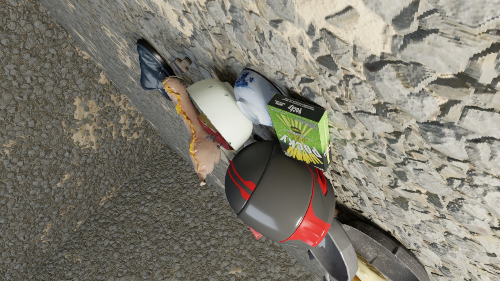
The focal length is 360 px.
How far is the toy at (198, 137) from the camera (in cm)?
90.1
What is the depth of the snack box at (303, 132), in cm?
55.2
